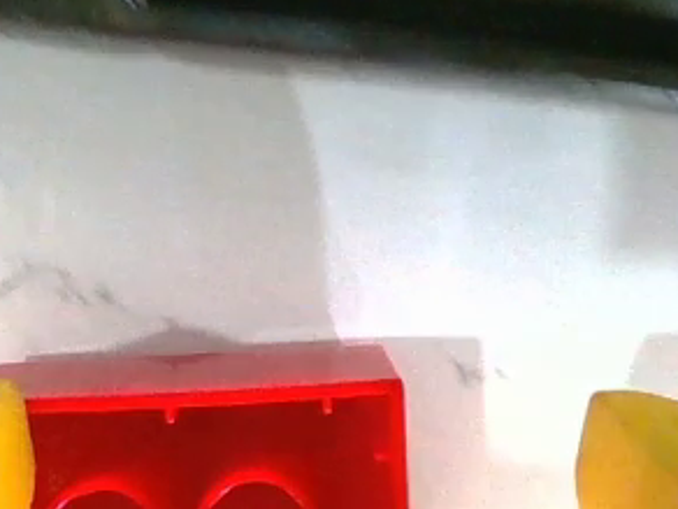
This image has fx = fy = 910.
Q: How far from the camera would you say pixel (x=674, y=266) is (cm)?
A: 12.0
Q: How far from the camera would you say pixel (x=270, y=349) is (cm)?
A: 11.7
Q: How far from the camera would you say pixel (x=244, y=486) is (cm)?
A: 10.2
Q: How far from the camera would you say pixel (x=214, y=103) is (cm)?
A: 11.3
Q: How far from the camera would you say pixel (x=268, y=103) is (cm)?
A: 11.4
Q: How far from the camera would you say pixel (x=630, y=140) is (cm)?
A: 11.7
